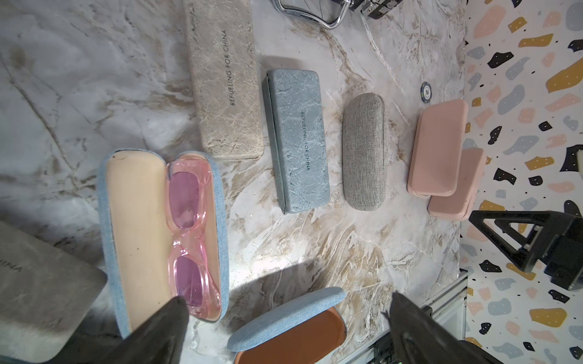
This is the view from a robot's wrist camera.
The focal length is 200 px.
Operator: How do I reposition the tool tip sideways and up or down so it's aimed at the denim-blue fabric case at <296, 311>?
Robot: Right 1.0 cm, then down 14.1 cm
Operator: What's the fingertip-to-target distance if the target is the grey case at <292, 97>?
Robot: 20.5 cm
Operator: What distance lies between the pink case at <434, 168> and the tips of the gripper?
Robot: 38.5 cm
Operator: Distance from the jaw tips to the denim-blue fabric case at <296, 311> along the approach axis?
Robot: 9.2 cm
